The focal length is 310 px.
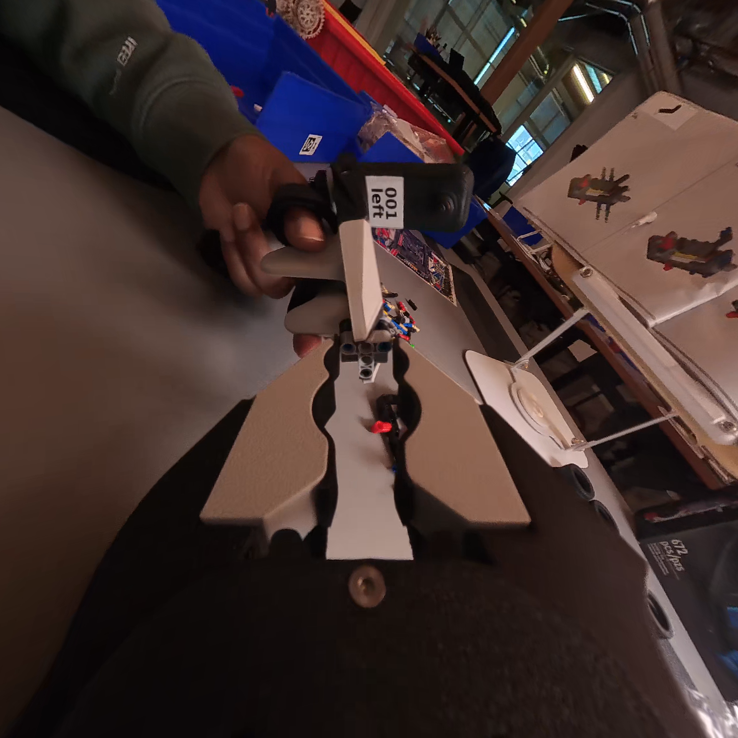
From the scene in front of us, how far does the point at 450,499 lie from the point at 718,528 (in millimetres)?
522

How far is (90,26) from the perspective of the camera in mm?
204

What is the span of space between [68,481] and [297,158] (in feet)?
1.58

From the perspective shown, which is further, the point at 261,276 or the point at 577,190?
the point at 577,190

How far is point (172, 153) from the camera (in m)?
0.23

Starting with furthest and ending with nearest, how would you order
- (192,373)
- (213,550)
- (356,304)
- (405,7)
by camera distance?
(405,7) > (192,373) > (356,304) > (213,550)

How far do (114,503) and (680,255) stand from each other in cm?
49.6

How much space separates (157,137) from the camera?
0.739 feet

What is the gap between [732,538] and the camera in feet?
1.17

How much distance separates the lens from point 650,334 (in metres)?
0.31

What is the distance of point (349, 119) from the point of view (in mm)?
475

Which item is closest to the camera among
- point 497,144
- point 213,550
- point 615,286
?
point 213,550

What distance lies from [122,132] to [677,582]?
0.73 m

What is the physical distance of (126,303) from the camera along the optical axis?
0.18 m

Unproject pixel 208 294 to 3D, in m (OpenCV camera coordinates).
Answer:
(-0.115, -0.053, 0.222)

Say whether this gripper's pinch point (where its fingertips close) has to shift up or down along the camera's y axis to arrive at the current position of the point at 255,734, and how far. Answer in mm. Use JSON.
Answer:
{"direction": "down", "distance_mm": 58}

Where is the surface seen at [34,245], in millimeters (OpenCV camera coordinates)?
(-183, -67, 169)

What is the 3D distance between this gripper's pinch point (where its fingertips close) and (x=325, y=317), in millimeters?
51

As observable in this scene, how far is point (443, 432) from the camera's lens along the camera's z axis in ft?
0.27

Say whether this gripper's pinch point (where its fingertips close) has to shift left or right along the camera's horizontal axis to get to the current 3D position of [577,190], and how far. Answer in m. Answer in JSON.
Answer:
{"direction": "right", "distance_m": 0.268}

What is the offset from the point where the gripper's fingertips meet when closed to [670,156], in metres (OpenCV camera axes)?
(0.342, -0.227, 0.198)

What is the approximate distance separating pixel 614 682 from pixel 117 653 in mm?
68

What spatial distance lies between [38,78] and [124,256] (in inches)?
6.18

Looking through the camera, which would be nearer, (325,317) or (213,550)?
(213,550)

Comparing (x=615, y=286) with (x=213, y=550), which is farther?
(x=615, y=286)

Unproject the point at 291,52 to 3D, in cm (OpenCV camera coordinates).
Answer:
(-12.7, -52.4, 51.2)

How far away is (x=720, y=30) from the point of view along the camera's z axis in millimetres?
2746
